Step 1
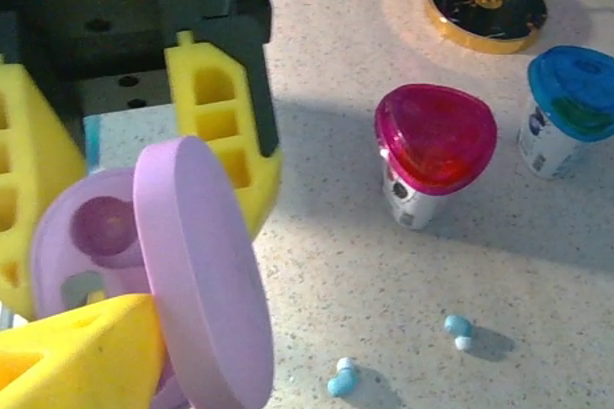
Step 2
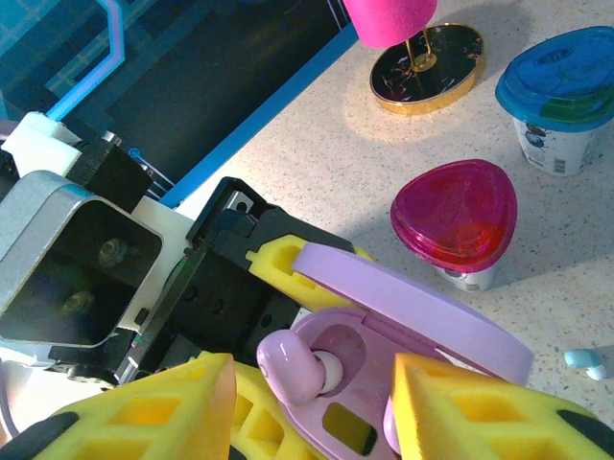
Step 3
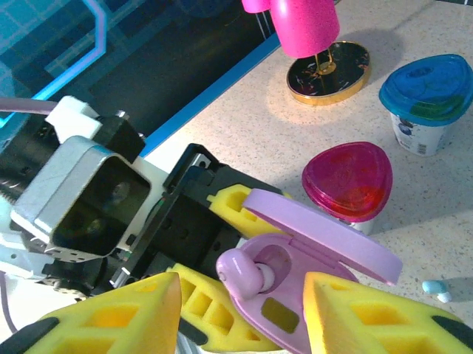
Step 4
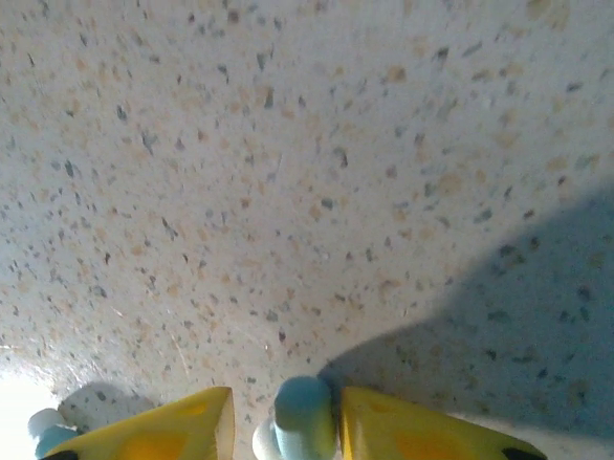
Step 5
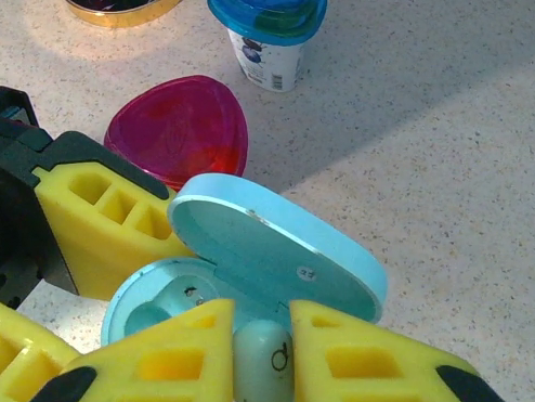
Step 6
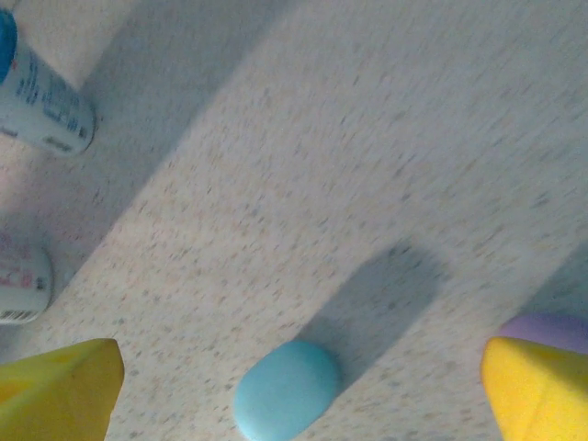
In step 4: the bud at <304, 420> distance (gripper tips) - 5 mm.
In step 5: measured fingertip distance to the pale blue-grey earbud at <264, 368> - 10 mm.
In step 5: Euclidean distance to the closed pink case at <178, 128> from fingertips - 206 mm.
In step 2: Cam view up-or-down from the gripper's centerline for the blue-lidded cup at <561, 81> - Up.
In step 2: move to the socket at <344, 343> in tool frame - Right by 8 mm / up by 1 mm / forward by 10 mm.
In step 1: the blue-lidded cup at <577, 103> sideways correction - Right by 160 mm.
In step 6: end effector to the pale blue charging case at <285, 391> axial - 57 mm.
